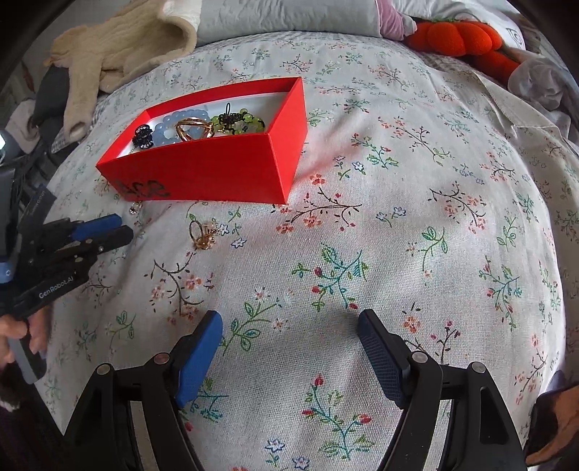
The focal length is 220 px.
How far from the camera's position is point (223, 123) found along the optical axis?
128mm

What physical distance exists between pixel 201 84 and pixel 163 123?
0.262m

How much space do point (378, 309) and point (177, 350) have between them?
10.3 centimetres

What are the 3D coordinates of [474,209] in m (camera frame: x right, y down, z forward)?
(0.145, -0.036, 0.129)

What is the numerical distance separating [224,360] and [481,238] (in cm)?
19.1

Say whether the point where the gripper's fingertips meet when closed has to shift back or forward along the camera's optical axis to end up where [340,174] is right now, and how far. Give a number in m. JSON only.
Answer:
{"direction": "forward", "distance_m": 0.025}

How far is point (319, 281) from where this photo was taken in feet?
0.412

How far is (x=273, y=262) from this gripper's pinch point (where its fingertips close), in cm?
3.4

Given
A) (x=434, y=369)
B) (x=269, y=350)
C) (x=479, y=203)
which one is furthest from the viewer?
(x=479, y=203)

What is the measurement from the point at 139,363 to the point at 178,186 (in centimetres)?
12.9

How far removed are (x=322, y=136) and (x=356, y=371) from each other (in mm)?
188

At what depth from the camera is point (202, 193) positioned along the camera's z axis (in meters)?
0.152

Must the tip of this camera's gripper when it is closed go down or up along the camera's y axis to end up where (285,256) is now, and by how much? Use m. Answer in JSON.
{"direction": "up", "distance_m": 0.036}

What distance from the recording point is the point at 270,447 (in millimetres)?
83

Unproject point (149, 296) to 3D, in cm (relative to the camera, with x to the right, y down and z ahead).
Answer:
(-9.6, 2.8, 12.9)

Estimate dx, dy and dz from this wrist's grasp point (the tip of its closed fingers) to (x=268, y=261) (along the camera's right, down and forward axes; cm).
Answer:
(-1.4, -3.3, 0.5)

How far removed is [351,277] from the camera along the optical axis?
0.410 ft

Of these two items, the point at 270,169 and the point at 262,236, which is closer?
the point at 270,169

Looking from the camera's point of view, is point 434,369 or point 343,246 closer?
point 434,369

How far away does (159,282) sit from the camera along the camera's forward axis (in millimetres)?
134

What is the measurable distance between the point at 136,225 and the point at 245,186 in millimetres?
119

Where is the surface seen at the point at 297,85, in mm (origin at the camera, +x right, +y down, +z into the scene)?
(5, -121, 126)

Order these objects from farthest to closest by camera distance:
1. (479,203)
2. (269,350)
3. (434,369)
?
1. (479,203)
2. (269,350)
3. (434,369)

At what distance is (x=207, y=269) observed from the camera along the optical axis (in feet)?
0.448

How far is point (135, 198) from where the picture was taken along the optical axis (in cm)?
17.6

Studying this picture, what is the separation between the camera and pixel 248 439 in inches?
3.36

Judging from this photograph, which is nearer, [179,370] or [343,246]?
[179,370]
